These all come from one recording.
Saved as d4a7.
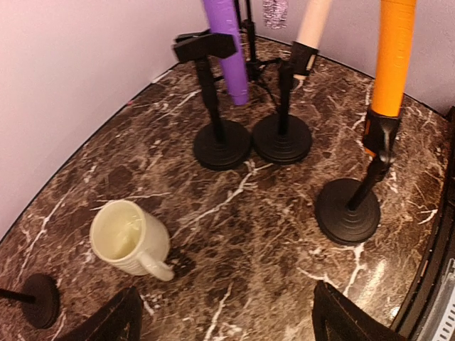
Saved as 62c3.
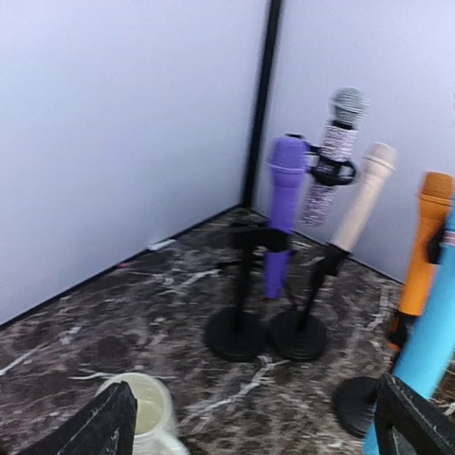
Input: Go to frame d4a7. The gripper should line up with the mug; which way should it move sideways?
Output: left
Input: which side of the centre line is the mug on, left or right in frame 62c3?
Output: left
